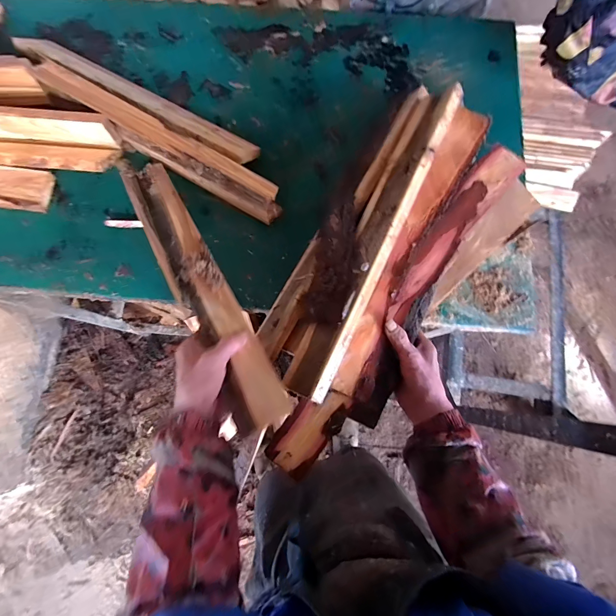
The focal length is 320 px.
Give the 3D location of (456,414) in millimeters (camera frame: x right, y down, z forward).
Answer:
(188, 135, 411)

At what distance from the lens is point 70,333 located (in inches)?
53.41

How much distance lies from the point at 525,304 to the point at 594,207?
154.4 centimetres

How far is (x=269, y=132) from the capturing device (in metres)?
0.62

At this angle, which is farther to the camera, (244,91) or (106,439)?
(106,439)

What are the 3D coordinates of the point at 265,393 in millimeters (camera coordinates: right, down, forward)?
(-52, 104, 394)

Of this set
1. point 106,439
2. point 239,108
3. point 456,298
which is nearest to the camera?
point 456,298

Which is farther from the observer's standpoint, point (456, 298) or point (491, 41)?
point (491, 41)

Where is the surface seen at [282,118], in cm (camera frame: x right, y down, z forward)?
(-5.0, -36.7, 62.8)

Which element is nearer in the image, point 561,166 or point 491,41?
point 491,41

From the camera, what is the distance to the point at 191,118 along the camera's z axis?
59.8 cm

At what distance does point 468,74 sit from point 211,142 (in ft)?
1.77

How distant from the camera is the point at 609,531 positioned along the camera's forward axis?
122.1 centimetres

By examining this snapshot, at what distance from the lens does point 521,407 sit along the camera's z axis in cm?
131.2

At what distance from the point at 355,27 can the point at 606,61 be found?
1.558ft

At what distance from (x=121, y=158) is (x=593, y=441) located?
36.93 inches

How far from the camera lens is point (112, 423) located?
51.34 inches

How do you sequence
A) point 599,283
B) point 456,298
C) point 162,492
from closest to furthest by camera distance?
point 162,492 < point 456,298 < point 599,283

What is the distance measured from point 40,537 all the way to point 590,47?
210.4 cm

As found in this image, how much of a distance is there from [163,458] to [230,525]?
0.11 m

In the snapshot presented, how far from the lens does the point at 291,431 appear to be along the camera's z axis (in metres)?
0.44

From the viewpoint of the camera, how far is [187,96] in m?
0.64

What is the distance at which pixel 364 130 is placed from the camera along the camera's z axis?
58.3 centimetres
